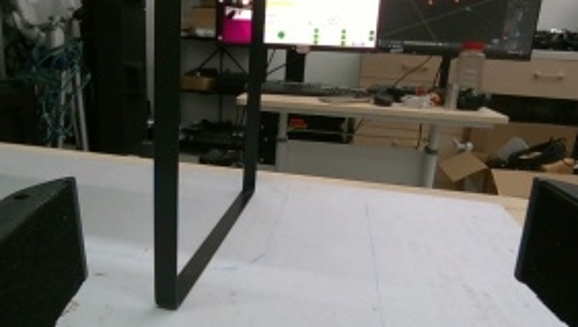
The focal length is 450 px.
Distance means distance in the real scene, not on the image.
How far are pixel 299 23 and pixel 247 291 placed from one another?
1514mm

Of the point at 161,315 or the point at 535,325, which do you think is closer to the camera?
the point at 161,315

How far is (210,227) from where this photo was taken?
33.1 centimetres

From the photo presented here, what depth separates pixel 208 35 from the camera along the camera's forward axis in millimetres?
2965

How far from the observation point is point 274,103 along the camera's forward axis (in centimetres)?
133.0

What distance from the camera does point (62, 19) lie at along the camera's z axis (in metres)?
2.229

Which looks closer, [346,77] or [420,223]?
[420,223]

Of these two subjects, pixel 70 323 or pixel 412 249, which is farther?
pixel 412 249

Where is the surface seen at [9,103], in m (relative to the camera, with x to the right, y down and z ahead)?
(-1.222, -0.261, 1.863)

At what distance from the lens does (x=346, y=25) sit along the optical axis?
5.306ft

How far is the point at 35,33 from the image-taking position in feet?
7.282

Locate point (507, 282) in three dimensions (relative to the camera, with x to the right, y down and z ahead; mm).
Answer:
(134, 74, 283)

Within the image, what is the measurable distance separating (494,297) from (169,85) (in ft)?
0.711

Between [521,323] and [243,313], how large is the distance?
14.6 cm

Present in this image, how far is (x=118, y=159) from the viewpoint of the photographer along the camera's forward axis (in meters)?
0.490

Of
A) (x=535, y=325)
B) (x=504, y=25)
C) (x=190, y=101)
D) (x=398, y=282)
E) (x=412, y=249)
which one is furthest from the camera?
(x=190, y=101)

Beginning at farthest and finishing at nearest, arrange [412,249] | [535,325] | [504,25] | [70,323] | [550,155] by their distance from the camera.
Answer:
1. [550,155]
2. [504,25]
3. [412,249]
4. [535,325]
5. [70,323]

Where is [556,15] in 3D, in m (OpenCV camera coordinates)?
(1.543, -0.859, 2.690)

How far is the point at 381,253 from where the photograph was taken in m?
0.310

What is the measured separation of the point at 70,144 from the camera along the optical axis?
2334 mm

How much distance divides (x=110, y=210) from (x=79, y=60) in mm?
2199

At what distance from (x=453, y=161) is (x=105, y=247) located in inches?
81.93

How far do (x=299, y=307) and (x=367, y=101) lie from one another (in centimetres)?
122.0
